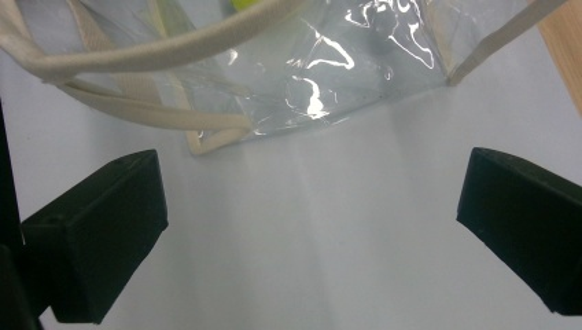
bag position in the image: (x=309, y=76)
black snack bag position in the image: black snack bag not found
